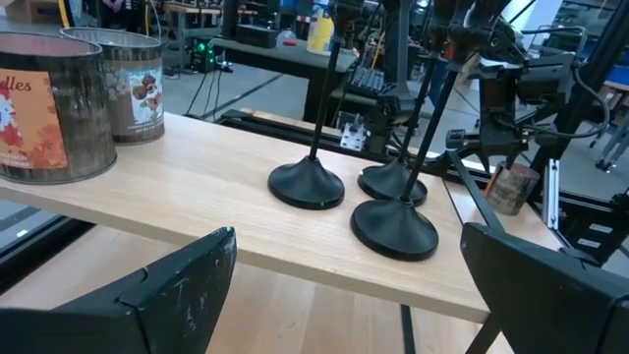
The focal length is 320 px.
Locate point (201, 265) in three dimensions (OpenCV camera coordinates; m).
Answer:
(-0.030, 0.022, 0.082)

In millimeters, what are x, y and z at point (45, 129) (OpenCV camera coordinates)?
(-176, -33, 204)

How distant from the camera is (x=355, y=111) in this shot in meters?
1.07

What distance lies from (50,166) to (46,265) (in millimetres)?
188

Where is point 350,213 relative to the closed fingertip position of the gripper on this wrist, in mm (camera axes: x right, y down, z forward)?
(17, 8, 149)

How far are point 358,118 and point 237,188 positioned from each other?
73.9cm

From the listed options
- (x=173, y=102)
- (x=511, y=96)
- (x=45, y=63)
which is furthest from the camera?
(x=173, y=102)

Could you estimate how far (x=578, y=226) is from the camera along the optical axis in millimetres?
730

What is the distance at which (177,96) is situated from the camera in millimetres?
3435

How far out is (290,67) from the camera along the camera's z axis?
3.518 ft

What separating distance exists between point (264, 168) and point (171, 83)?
13.483 feet

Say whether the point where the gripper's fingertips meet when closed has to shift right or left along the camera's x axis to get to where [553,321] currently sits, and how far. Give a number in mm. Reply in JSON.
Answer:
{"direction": "right", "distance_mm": 42}

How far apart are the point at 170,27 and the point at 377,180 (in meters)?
5.14

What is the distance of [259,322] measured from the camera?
32.3cm

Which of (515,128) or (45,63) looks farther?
(515,128)

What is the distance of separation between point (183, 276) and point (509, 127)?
62.2 centimetres

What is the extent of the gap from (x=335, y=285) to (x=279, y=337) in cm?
15.2

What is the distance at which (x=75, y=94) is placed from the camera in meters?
0.21

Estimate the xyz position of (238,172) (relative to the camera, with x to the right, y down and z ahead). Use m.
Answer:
(-0.070, -0.007, 0.284)

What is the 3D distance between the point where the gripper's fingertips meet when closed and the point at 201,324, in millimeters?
52

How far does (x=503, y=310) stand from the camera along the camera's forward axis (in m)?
0.09

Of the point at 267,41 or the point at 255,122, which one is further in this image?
the point at 267,41

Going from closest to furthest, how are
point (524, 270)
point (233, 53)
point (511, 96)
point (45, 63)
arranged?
point (524, 270) → point (45, 63) → point (511, 96) → point (233, 53)

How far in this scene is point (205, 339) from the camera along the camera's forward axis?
85mm

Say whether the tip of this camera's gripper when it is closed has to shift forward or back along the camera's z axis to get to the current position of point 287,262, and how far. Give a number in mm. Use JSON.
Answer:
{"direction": "forward", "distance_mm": 88}

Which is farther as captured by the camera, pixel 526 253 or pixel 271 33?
pixel 271 33

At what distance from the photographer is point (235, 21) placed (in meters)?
1.10
